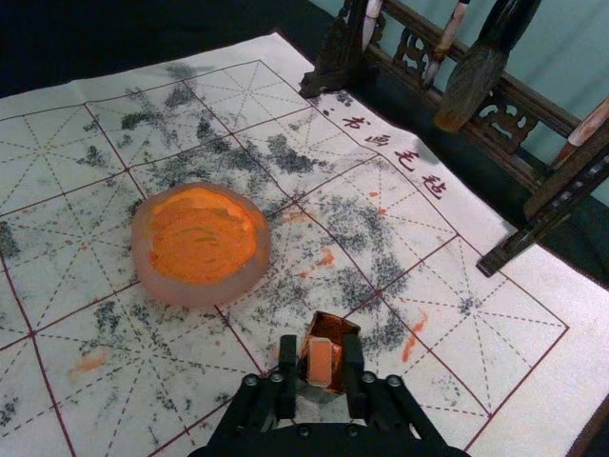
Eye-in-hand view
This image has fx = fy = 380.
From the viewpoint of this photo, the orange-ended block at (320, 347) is 15.2 cm away.
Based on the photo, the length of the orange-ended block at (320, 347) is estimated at 1.9 cm.
